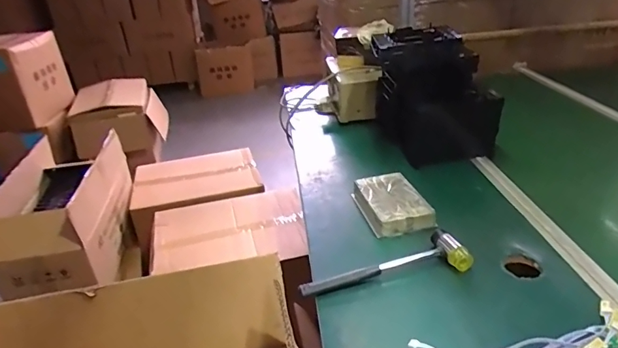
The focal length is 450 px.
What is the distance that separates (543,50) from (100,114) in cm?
227.6

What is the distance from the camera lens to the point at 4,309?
48.3 cm

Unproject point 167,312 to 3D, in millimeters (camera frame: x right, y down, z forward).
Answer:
(-170, 166, 541)

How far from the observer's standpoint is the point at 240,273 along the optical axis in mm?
548

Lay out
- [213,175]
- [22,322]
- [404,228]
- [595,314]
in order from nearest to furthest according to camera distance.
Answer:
[22,322]
[595,314]
[404,228]
[213,175]

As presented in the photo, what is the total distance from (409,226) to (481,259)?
5.10 inches

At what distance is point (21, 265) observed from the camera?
1.235 metres

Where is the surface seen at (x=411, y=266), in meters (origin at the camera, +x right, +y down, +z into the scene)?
(0.163, 0.147, 0.717)

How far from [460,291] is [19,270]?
1174mm

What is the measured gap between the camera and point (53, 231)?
123.5 cm

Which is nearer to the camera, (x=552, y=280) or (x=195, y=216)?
(x=552, y=280)

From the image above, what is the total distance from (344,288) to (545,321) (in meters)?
0.276

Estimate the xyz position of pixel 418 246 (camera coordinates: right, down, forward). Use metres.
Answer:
(0.189, 0.125, 0.780)

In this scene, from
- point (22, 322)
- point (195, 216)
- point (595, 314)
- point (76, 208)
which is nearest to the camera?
point (22, 322)

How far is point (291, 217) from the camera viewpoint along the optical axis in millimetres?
1587

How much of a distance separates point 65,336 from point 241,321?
199 mm

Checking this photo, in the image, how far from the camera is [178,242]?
4.761 ft

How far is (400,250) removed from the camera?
782 mm

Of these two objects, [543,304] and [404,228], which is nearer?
[543,304]

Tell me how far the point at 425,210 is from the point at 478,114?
31.6 centimetres

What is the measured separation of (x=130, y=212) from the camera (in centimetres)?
162.1

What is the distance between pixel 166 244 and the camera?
57.00 inches
